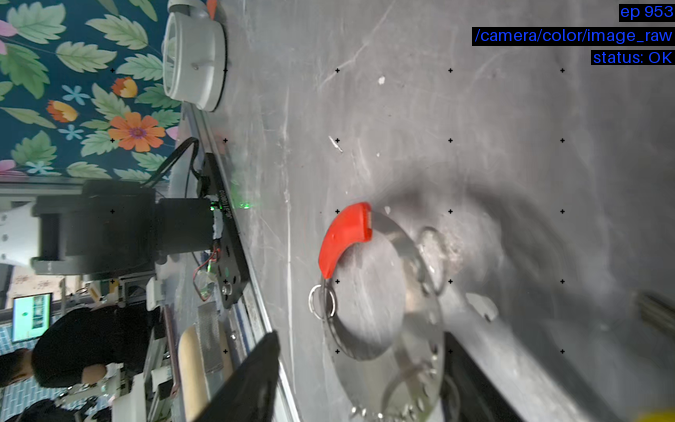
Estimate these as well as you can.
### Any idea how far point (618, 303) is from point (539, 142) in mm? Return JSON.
{"result_mm": 54}

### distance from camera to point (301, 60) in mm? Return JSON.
{"result_mm": 211}

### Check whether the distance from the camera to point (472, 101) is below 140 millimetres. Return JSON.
{"result": true}

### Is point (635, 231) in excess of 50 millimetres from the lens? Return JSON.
{"result": true}

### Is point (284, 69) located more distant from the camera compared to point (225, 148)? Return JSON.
{"result": false}

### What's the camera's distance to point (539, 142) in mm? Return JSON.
{"result_mm": 91}

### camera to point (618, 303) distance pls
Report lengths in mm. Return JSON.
{"result_mm": 78}

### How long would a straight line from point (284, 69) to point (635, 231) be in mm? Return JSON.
{"result_mm": 244}

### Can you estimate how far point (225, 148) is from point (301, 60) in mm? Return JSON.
{"result_mm": 189}

